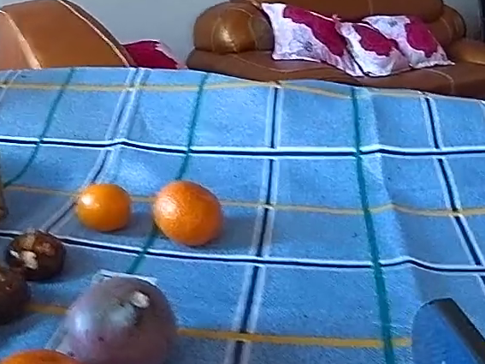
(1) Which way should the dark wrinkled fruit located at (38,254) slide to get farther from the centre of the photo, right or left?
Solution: Left.
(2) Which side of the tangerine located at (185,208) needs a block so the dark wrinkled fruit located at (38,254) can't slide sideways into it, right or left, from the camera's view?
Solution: Left.
